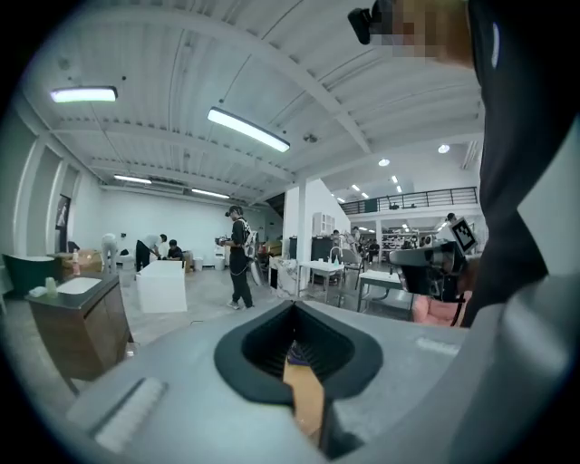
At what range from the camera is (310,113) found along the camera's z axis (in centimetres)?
148.7

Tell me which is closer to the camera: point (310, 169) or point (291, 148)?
point (291, 148)

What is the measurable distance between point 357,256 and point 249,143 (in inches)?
115.20

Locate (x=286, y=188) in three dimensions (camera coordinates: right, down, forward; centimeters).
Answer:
(-13.9, -123.9, 354.7)

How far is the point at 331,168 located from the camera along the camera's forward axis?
246.1cm

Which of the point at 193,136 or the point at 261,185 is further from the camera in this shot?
the point at 261,185

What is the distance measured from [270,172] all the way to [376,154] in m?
2.124

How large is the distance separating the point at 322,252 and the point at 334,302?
40.45 inches

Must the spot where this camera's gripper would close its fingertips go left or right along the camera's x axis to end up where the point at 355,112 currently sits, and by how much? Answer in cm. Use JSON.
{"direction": "right", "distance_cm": 83.3}

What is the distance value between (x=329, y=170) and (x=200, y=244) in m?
4.765

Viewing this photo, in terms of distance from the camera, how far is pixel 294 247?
3364mm

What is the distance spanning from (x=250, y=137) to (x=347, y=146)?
5.553 ft

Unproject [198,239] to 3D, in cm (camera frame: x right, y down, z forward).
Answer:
(-338.4, 19.2, 437.7)

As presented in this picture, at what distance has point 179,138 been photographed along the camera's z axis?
5.429ft

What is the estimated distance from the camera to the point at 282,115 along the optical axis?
5.066 feet

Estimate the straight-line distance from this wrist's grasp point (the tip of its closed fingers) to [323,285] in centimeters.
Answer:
286.6

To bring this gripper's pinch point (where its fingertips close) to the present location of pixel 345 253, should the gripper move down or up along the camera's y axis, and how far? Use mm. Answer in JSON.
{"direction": "down", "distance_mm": 302}

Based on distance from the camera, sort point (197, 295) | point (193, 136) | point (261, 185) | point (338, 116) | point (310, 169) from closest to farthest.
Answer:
point (338, 116), point (193, 136), point (197, 295), point (310, 169), point (261, 185)

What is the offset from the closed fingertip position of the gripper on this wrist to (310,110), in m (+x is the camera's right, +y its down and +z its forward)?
(0.232, -1.685, 1.315)

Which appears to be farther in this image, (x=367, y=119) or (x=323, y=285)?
(x=323, y=285)

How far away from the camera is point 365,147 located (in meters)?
1.781

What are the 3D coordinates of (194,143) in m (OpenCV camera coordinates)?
(-1.705, -1.589, 1.836)

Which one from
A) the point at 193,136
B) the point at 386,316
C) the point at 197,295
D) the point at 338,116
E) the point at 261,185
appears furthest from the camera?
the point at 261,185

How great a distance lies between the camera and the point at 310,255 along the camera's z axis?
118.04 inches

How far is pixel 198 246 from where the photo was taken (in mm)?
4380

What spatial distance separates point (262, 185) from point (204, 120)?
2.580m

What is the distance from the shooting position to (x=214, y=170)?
309.3 cm
